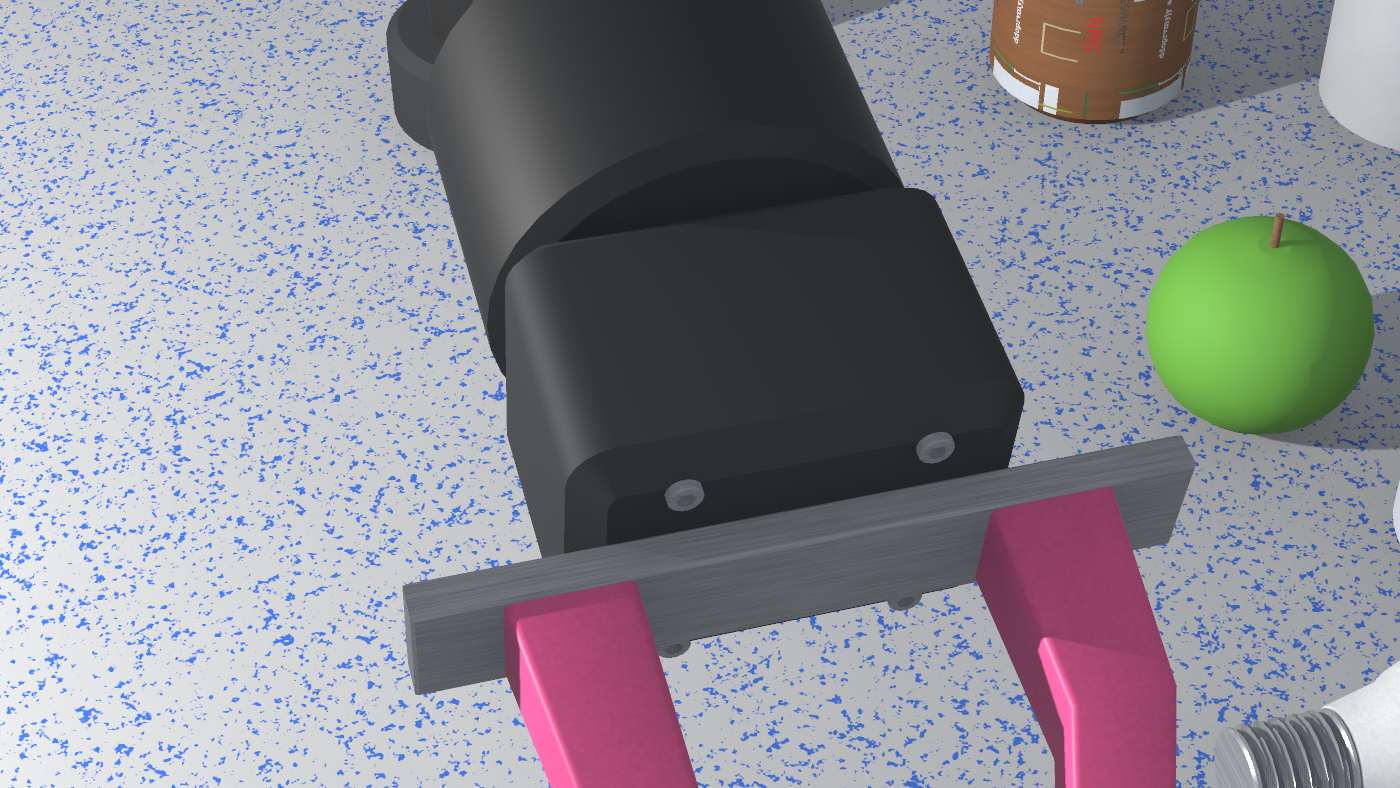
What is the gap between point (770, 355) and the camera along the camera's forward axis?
1.044 ft

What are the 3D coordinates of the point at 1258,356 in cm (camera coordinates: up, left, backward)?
(1.0, -14.8, -64.3)

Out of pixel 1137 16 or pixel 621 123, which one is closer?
pixel 621 123

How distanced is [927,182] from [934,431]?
0.458 meters

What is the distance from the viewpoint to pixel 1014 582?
0.319 meters

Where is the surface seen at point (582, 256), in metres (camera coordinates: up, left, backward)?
(0.019, 0.016, -0.328)

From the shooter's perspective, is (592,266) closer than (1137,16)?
Yes

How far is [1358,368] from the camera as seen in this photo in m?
0.656

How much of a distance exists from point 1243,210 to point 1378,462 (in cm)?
11.5

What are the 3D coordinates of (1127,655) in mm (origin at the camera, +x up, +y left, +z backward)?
(-33, -55, -311)

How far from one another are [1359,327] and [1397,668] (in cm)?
11.6

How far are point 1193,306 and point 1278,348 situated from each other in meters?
0.025

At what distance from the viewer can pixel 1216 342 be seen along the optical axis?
25.46 inches

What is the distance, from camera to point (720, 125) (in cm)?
33.1

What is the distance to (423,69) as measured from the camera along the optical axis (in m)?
0.758

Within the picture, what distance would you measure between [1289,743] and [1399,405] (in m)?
0.163

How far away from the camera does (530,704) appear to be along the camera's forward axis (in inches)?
12.14

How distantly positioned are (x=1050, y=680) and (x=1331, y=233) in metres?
0.467

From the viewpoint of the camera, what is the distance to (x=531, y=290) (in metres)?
0.325

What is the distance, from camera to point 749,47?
0.343 m

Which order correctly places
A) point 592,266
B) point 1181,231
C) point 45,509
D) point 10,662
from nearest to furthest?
point 592,266
point 10,662
point 45,509
point 1181,231

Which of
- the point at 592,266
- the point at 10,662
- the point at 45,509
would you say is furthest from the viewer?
the point at 45,509

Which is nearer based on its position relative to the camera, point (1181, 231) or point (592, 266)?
point (592, 266)
